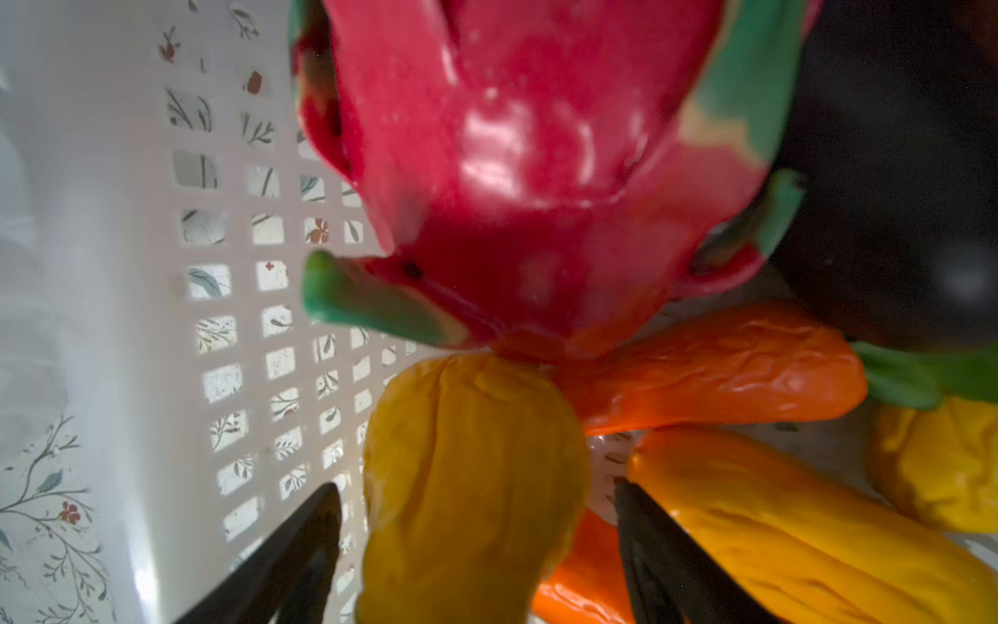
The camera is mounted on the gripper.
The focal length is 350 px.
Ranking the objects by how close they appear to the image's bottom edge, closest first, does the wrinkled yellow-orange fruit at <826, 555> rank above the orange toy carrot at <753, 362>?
Yes.
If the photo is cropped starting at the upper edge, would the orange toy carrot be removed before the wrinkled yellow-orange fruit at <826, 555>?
Yes.
